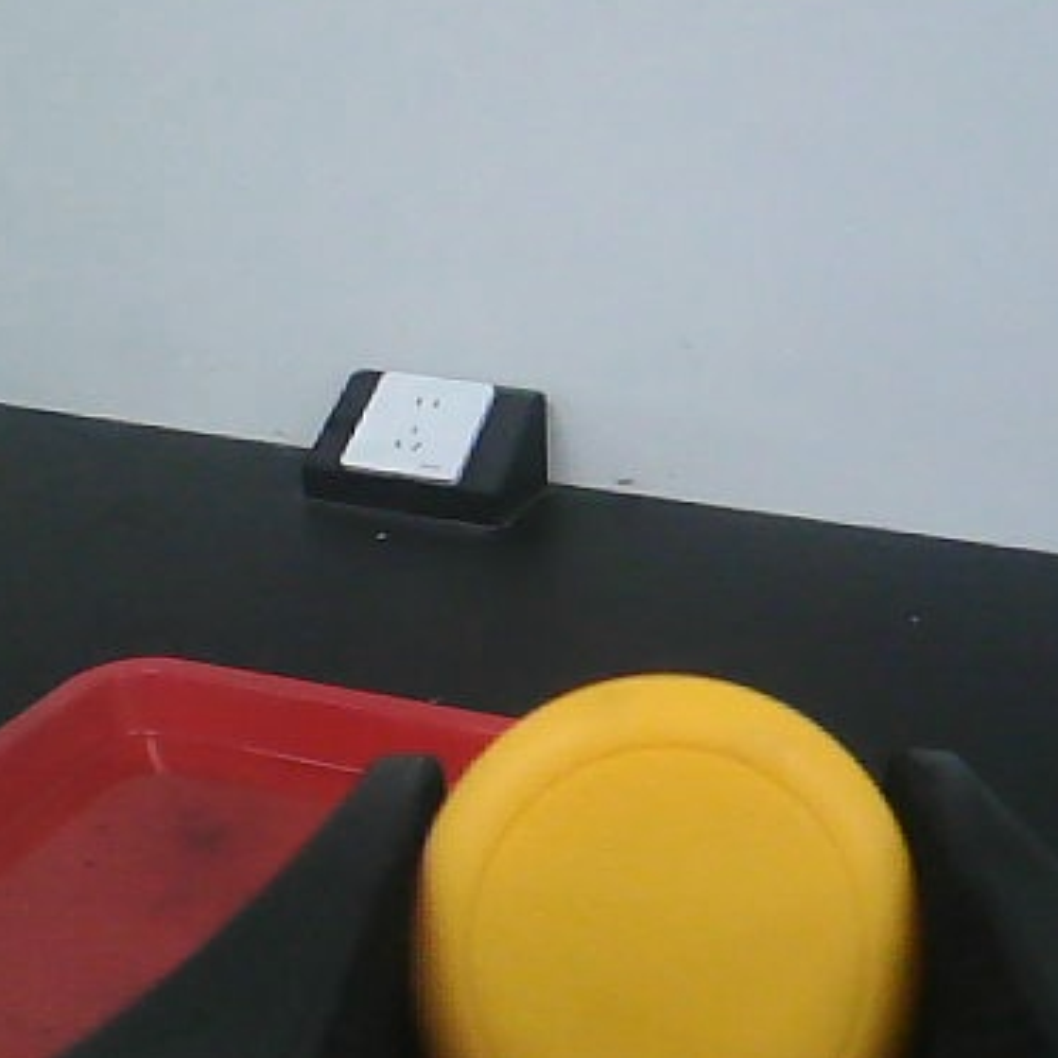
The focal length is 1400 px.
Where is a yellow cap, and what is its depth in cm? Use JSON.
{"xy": [667, 909], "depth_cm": 10.4}
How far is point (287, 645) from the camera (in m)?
0.781
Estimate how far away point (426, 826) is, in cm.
10.6
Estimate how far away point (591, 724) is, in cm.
11.1
